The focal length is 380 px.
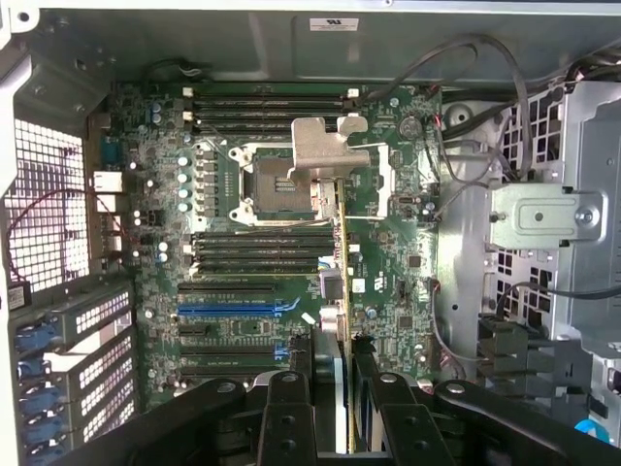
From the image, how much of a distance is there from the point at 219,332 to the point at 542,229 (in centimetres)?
28.6

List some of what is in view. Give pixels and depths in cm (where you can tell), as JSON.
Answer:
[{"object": "gpu", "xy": [342, 254]}, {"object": "metal drive cage", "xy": [549, 218], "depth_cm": 28.0}]

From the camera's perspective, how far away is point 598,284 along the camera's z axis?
288 mm

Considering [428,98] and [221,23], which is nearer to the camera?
[221,23]

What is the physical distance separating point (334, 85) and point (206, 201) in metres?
0.155

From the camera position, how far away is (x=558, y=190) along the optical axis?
0.916 feet

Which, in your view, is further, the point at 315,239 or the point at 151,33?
the point at 315,239

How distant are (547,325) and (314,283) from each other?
19.3 cm

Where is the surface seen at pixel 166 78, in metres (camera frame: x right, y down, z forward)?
(-0.125, -0.139, 0.331)

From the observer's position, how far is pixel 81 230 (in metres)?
0.305

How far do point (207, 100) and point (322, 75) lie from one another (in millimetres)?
104

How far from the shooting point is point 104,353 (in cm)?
30.0

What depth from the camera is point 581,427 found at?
29.2 centimetres

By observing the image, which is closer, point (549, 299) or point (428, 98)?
point (549, 299)

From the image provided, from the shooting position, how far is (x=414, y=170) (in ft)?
1.149

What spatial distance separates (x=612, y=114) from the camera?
27.0 cm

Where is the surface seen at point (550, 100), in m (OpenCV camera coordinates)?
(0.187, -0.106, 0.292)

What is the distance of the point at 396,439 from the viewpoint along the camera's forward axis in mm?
74
